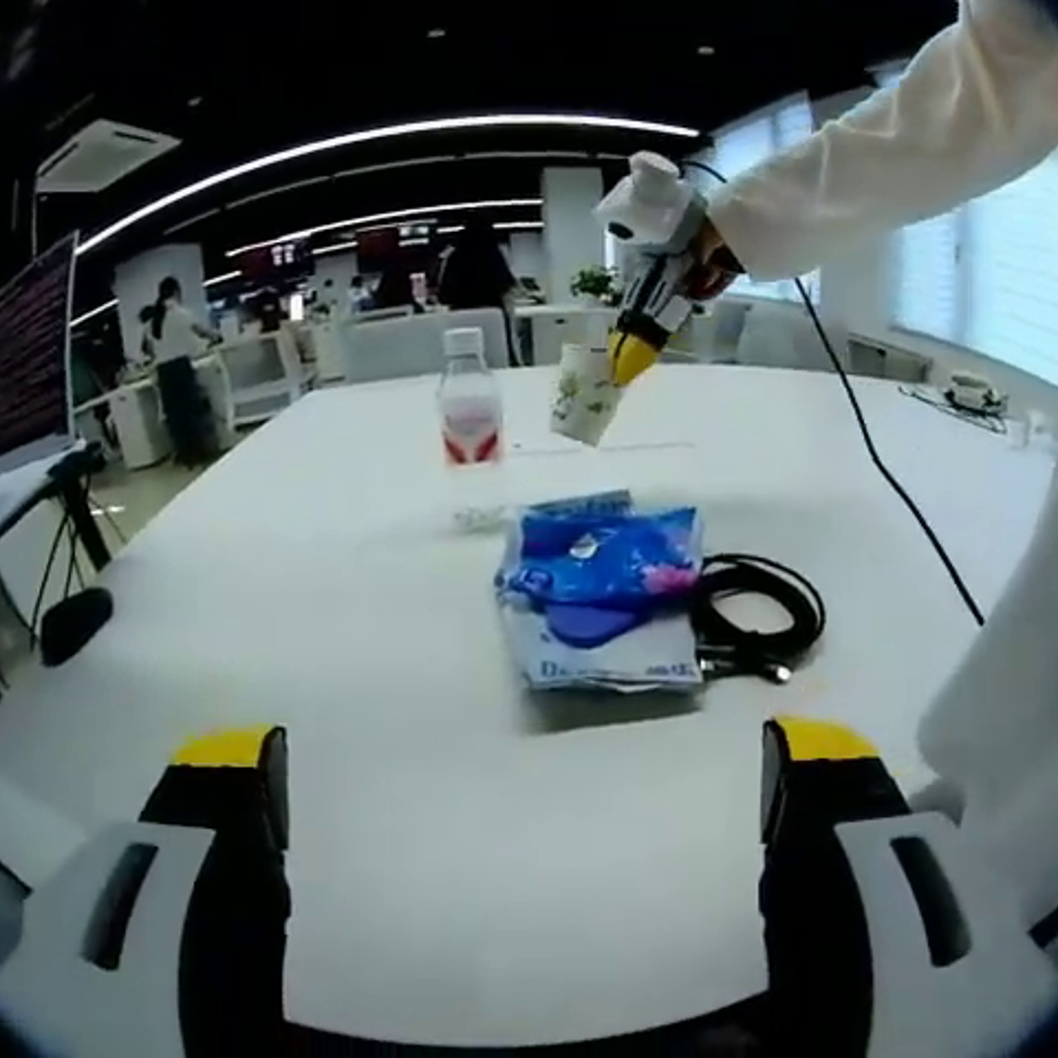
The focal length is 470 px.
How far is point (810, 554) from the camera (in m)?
0.359
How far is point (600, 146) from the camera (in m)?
4.098
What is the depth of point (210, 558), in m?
0.400
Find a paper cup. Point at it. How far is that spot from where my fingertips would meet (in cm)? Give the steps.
Where the fingertips would meet: pixel (515, 703), depth: about 12.4 cm
Paper cup: pixel (587, 395), depth: about 39.3 cm
Forward = object depth - fingertip depth = 39.3 - 12.4 = 26.9 cm
Right of the fingertips: about 5.7 cm
Down from the fingertips: about -16.2 cm
Straight-line distance = sqrt(forward^2 + right^2 + down^2) = sqrt(26.9^2 + 5.7^2 + (-16.2)^2) = 31.9 cm
